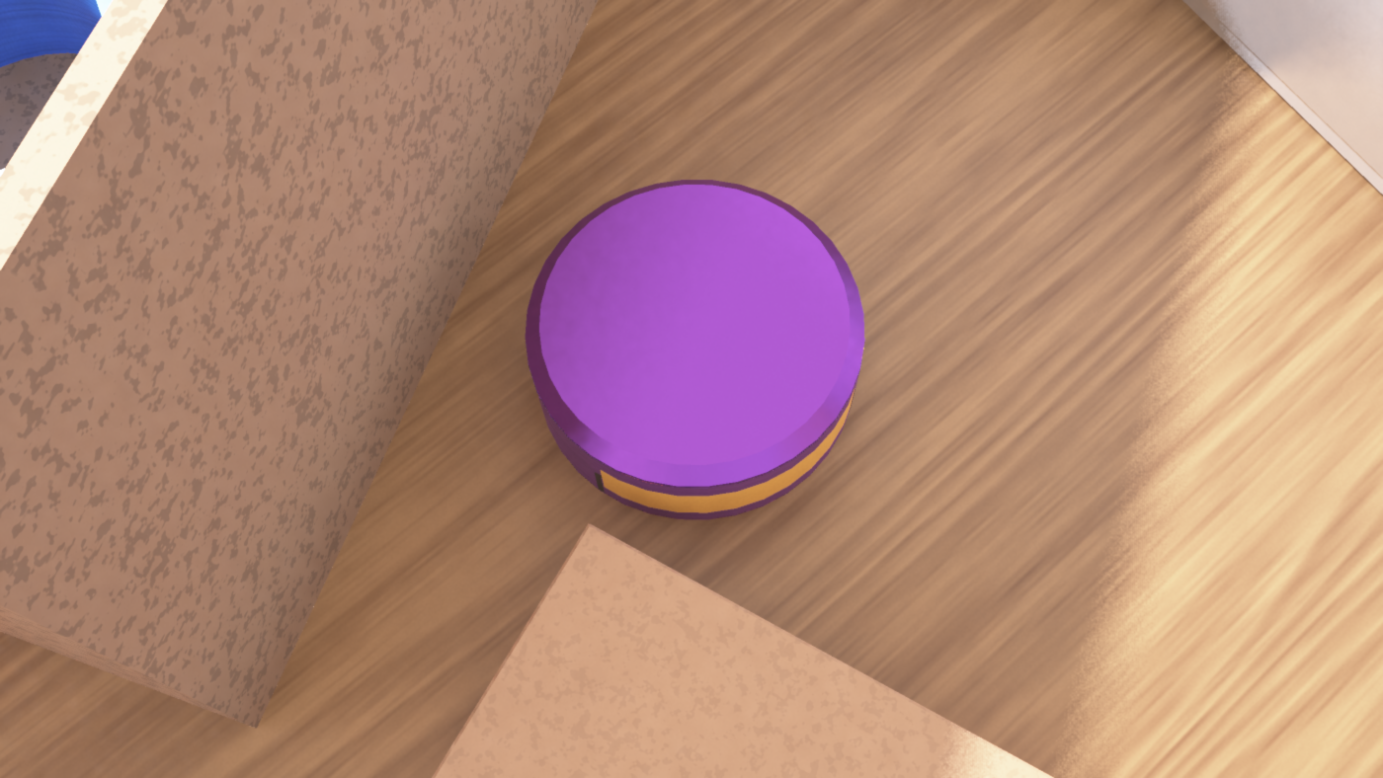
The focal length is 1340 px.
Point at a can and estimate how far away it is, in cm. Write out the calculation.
Location: (695, 348)
Edges: (694, 180), (694, 518)
Apparent span = 518 - 180 = 338 px
Physical span ≈ 8.7 cm
Distance from the camera = focal length · physical span / apparent span = 1340 · 8.7 / 338 = 34.5 cm
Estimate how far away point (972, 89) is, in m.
0.398
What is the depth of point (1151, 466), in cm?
35.2
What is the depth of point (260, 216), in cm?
25.3
